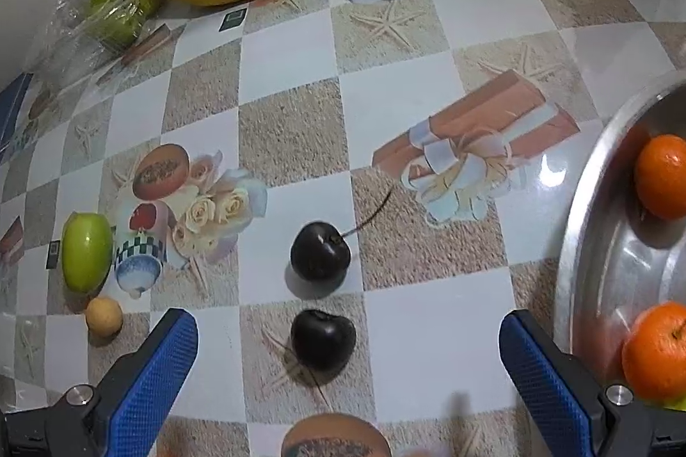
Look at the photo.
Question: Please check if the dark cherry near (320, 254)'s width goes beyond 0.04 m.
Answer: no

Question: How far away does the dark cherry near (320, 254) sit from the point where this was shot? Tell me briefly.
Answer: Approximately 0.166 m.

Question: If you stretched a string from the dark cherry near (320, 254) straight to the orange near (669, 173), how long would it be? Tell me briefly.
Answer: Best guess: 0.154 m.

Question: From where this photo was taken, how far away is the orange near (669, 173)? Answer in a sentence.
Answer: Its depth is about 0.119 m.

